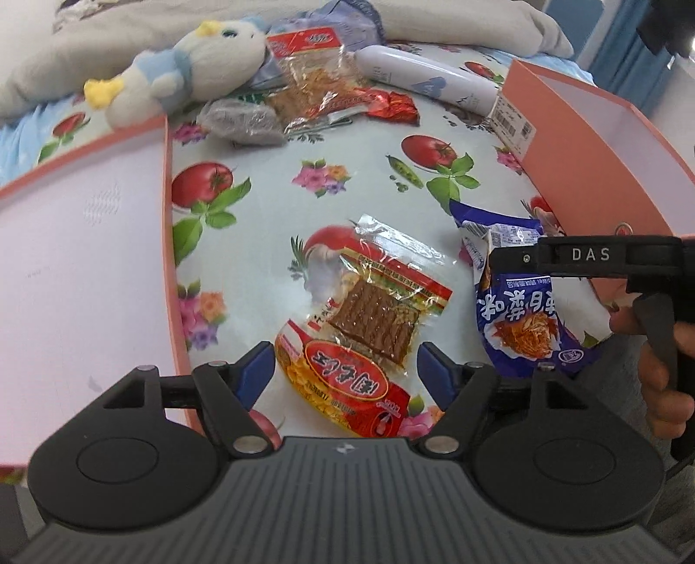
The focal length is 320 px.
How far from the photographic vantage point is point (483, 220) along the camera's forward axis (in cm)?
26.1

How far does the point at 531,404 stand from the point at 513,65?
0.433 meters

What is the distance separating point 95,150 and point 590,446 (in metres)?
0.471

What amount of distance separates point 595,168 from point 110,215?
497 mm

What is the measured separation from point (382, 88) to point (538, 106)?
0.232m

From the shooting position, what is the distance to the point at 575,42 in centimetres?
113.1

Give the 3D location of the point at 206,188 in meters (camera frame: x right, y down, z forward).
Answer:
(-0.139, -0.082, 0.292)

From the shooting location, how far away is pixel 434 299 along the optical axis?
0.245 metres

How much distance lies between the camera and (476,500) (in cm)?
4.2

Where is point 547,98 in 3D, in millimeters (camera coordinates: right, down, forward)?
(234, -202, 286)

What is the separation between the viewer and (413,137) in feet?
1.214

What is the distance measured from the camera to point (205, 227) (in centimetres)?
26.7

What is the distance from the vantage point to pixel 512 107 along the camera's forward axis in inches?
13.89

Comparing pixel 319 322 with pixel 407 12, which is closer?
pixel 319 322

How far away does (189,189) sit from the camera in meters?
0.290

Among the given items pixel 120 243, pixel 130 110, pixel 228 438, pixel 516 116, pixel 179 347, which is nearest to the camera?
pixel 228 438

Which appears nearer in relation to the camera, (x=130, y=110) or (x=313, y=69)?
(x=130, y=110)

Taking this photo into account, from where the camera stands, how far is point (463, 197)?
1.049ft

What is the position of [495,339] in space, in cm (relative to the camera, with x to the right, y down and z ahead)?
(11.0, 5.1, 21.9)

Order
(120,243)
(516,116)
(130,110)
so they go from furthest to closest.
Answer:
(516,116), (130,110), (120,243)

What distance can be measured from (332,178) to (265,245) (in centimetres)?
10.2

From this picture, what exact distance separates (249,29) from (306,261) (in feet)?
1.083

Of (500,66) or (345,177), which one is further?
(500,66)
